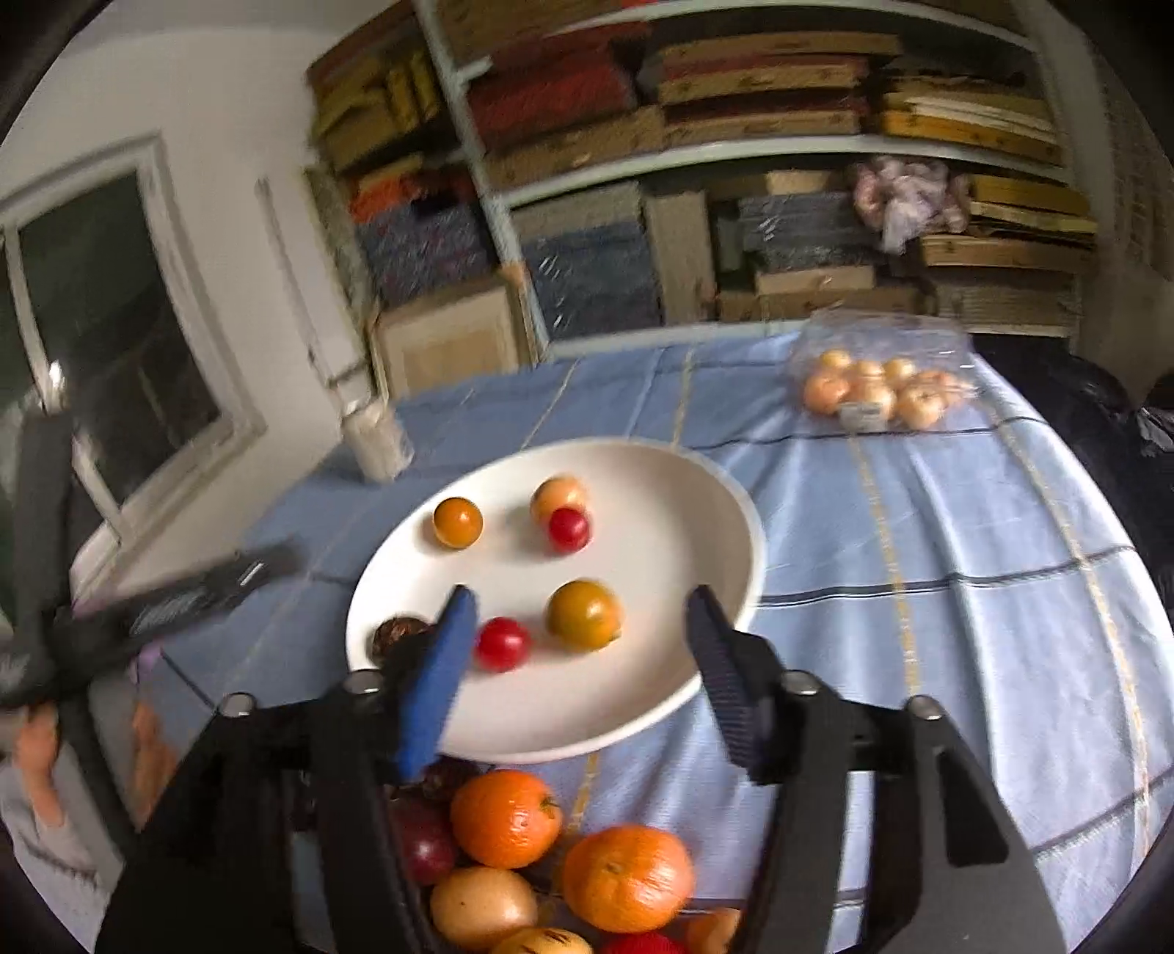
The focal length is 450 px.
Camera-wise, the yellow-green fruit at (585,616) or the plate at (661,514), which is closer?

yellow-green fruit

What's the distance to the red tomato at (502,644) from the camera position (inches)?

8.5

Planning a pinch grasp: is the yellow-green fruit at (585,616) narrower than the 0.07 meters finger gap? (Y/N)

Y

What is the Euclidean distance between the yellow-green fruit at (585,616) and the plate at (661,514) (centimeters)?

11.1

